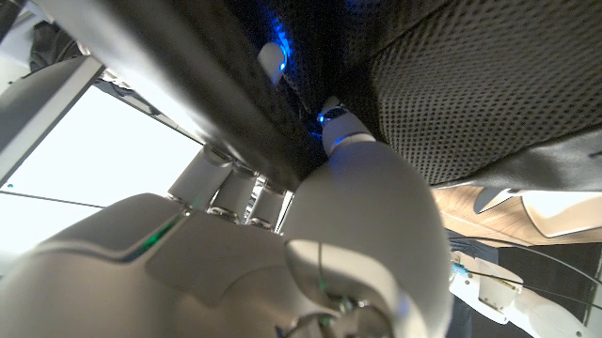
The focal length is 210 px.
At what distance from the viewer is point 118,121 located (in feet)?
5.157

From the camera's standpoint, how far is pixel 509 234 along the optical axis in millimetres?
520

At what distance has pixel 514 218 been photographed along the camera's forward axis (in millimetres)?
419

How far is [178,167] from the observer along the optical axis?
2.066 meters

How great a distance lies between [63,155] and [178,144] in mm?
753

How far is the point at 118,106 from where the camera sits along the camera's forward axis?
154.4cm

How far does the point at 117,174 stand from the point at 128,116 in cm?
43.6

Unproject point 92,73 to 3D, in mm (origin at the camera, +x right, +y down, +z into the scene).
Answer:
(-371, -169, 379)

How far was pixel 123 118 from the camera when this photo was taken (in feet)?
5.226

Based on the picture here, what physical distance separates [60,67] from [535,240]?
1.006m

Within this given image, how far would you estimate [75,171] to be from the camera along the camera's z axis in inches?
57.77

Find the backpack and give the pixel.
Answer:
[489,84]

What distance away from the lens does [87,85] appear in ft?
1.242

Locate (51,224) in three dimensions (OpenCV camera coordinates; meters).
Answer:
(-1.915, 0.367, 1.626)

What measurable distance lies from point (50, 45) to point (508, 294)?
1770 mm
